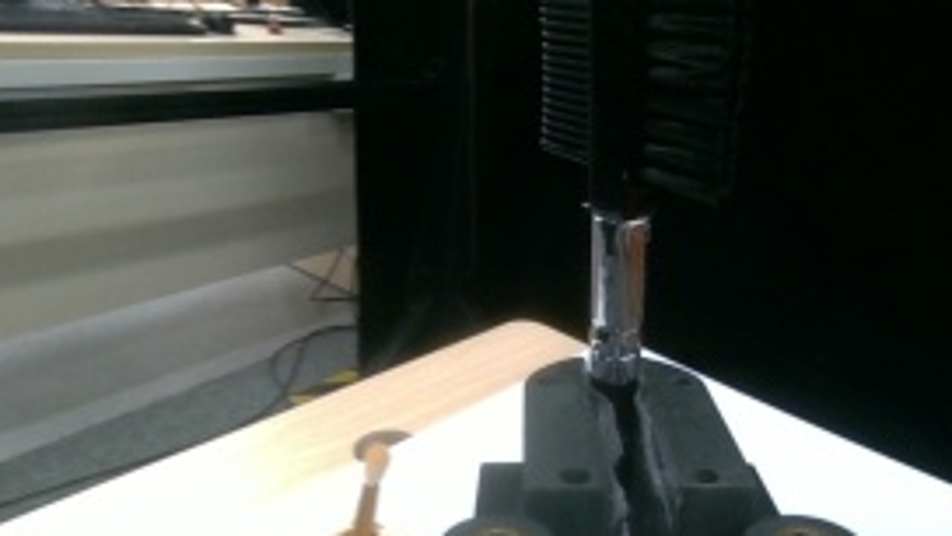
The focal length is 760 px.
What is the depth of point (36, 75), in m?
1.14
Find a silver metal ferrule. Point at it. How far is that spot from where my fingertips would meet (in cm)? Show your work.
Where the fingertips would meet: at (606, 418), depth ≈ 11.2 cm
Silver metal ferrule: at (621, 236), depth ≈ 9.2 cm
Ahead = object depth - fingertip depth = 9.2 - 11.2 = -2.0 cm
Right of the fingertips ≈ 0.0 cm
Down from the fingertips ≈ -2.3 cm
Total distance = √(ahead² + right² + down²) = √((-2.0)² + 0.0² + (-2.3)²) = 3.0 cm
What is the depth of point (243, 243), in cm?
161.2
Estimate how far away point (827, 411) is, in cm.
121.4
